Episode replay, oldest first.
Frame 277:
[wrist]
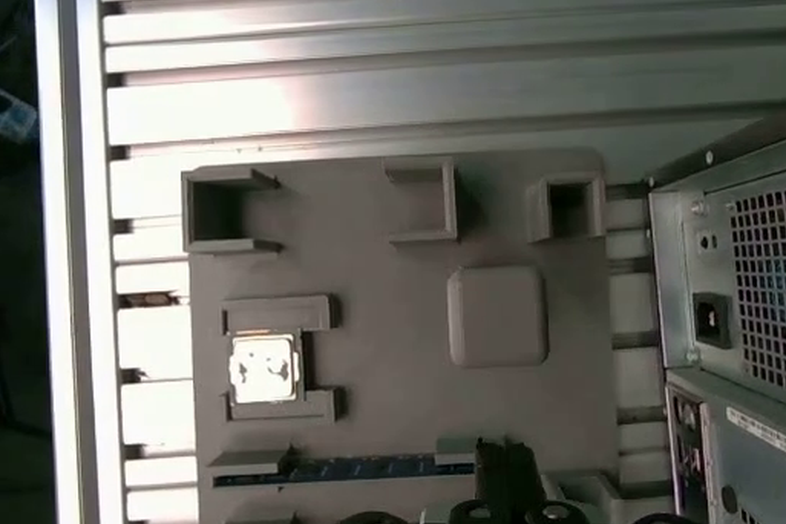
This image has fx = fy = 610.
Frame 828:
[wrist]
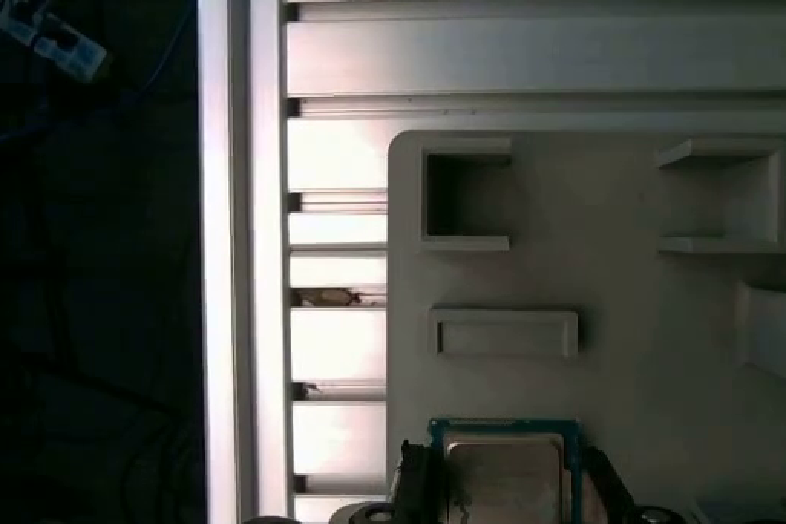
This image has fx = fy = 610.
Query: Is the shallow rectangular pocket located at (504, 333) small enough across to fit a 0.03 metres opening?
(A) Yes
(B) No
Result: A
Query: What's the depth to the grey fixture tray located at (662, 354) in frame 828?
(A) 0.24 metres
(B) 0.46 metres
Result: A
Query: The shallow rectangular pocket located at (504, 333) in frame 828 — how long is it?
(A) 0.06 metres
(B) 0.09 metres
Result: A
